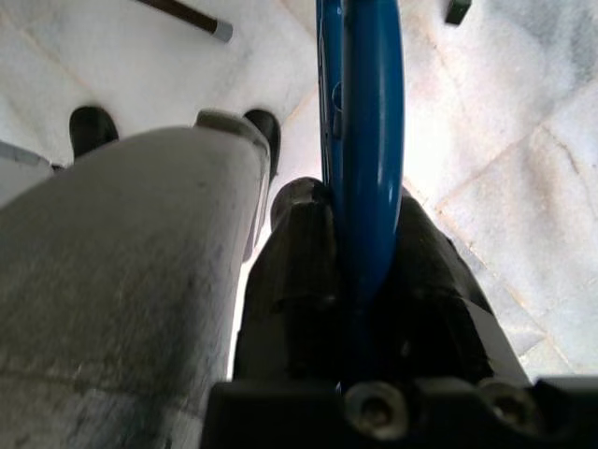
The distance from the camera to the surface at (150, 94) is 555 mm.
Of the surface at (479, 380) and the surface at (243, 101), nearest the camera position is the surface at (479, 380).
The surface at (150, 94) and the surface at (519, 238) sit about 626 mm from each other.
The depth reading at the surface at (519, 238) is 625 mm.
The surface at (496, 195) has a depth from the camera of 609 mm.
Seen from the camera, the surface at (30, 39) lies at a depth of 541 mm.
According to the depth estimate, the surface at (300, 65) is 551 mm from the camera.
